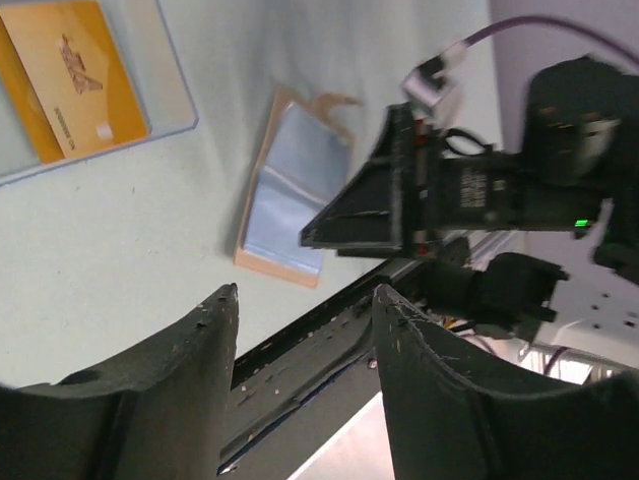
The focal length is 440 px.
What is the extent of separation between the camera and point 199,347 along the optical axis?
0.308ft

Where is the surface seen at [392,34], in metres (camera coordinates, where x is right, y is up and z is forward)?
(0.079, 0.223, 0.475)

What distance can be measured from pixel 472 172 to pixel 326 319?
204 mm

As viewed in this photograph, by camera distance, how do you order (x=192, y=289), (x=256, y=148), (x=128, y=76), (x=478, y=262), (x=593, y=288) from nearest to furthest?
(x=128, y=76)
(x=192, y=289)
(x=256, y=148)
(x=593, y=288)
(x=478, y=262)

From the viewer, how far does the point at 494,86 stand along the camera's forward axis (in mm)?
644

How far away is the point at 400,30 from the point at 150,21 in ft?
0.95

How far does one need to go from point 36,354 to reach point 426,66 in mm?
342

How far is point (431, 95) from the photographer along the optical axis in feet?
1.13

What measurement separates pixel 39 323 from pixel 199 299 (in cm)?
10.9

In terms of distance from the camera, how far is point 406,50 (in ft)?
1.62

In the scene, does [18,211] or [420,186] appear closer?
[18,211]

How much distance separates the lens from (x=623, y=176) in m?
0.27

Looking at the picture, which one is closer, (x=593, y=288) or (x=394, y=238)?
(x=394, y=238)

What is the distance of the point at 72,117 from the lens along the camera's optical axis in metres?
0.26

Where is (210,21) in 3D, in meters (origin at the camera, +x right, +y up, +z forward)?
(-0.082, 0.165, 0.327)

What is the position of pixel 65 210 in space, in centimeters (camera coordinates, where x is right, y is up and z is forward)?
(-15.9, 1.9, 26.8)

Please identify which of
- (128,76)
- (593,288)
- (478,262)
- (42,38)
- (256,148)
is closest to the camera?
(42,38)

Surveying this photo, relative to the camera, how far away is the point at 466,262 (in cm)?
60.0

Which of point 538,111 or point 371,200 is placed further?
point 371,200

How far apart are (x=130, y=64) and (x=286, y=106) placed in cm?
13.6

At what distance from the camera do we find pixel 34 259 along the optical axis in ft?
0.85

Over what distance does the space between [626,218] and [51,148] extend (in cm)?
35.3

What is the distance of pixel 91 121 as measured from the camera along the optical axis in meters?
0.26
